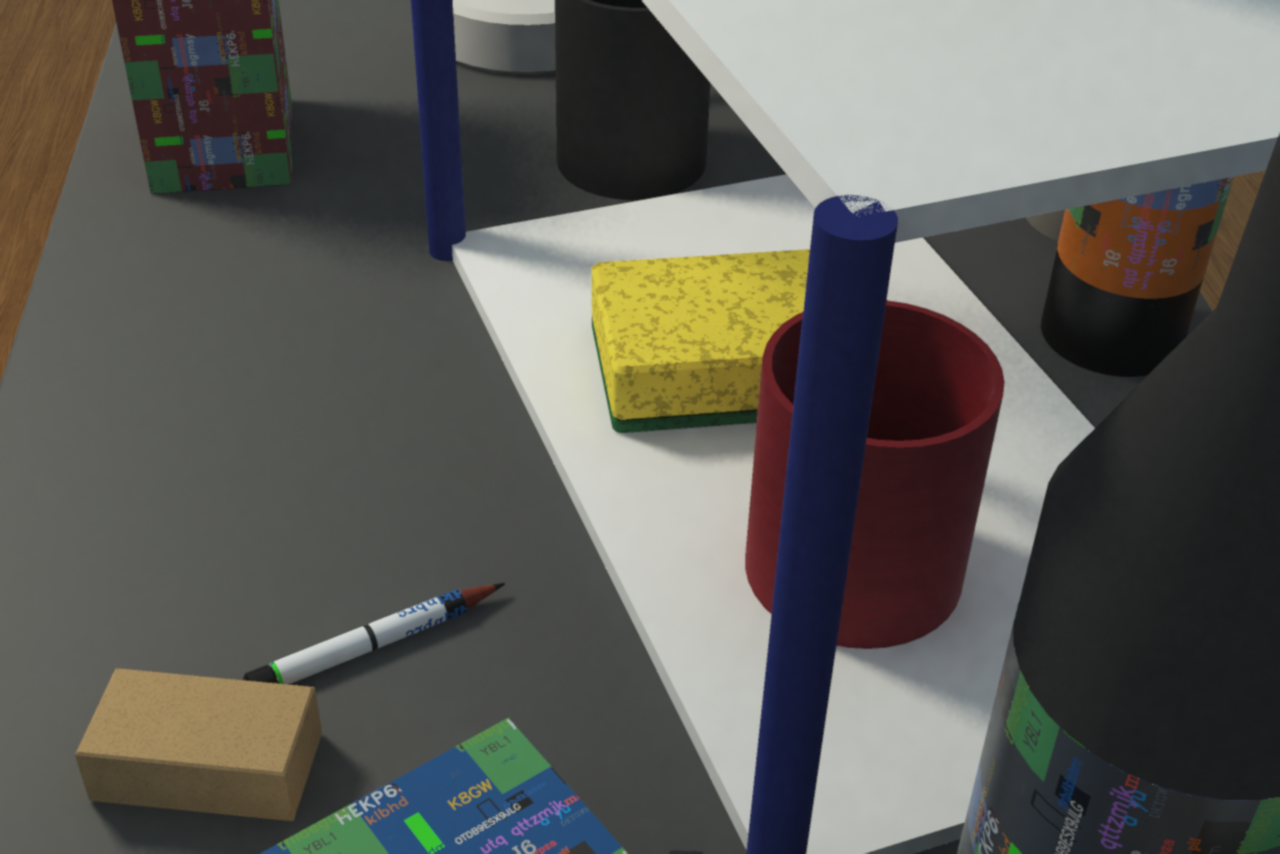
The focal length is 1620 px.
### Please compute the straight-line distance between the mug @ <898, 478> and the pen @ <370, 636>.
Close to 18.4 cm.

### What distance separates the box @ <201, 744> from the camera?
48.8 cm, roughly.

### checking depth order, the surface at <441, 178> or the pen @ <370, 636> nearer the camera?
The pen @ <370, 636>.

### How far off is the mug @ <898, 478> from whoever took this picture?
About 49.5 cm.

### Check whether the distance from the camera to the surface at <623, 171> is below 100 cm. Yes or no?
Yes

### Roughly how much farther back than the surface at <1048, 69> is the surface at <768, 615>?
17.7 cm farther.

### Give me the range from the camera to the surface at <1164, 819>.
33.1 cm from the camera.

